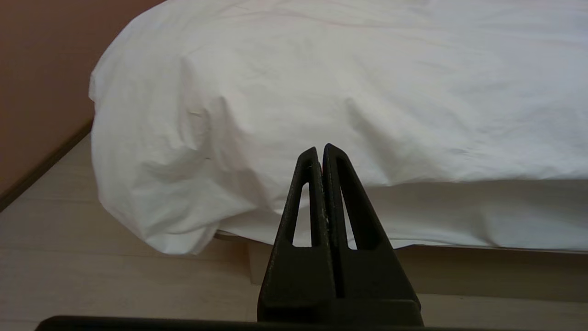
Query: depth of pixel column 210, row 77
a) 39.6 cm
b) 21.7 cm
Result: a) 39.6 cm
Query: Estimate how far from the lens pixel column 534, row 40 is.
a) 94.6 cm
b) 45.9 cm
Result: b) 45.9 cm
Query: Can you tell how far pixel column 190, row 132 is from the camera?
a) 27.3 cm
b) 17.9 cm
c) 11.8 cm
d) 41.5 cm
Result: d) 41.5 cm
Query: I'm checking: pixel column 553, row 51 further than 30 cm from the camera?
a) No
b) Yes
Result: b) Yes
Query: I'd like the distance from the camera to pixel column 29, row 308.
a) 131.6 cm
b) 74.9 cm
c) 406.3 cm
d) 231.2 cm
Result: b) 74.9 cm
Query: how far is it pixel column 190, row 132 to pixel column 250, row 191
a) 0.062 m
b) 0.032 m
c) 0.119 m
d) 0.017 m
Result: c) 0.119 m
